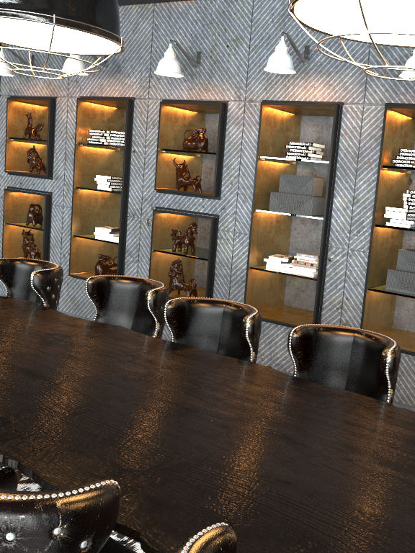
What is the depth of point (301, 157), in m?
5.315
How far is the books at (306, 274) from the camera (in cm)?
532.6
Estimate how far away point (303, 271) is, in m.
5.322
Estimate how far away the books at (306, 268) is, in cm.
533.1
